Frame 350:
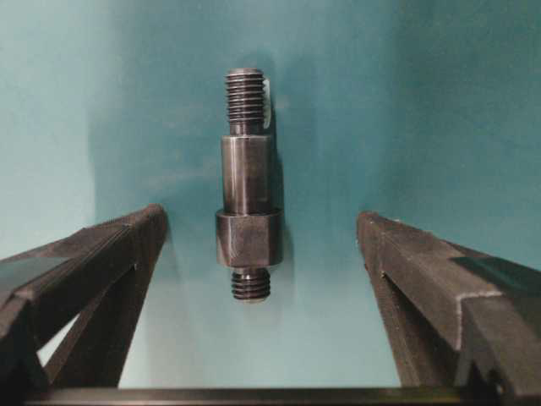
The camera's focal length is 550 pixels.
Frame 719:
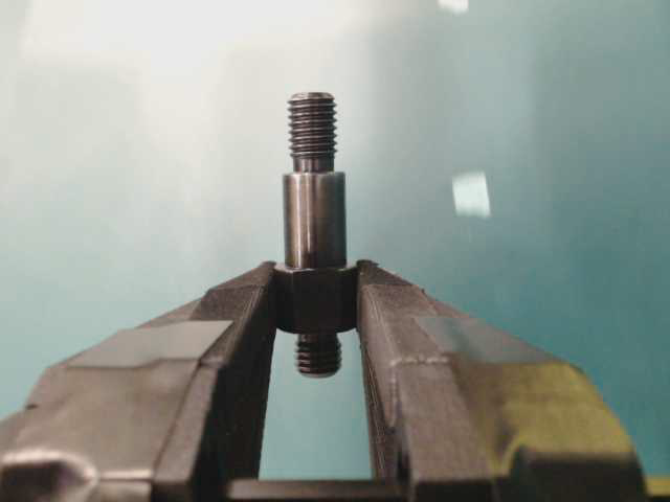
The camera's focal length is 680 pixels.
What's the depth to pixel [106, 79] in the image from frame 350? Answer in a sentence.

That's 15.5 cm.

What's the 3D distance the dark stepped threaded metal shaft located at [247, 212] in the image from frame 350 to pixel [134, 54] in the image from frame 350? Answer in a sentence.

I'd say 5.4 cm.

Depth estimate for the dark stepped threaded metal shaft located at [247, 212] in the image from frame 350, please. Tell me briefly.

Close to 15.3 cm.

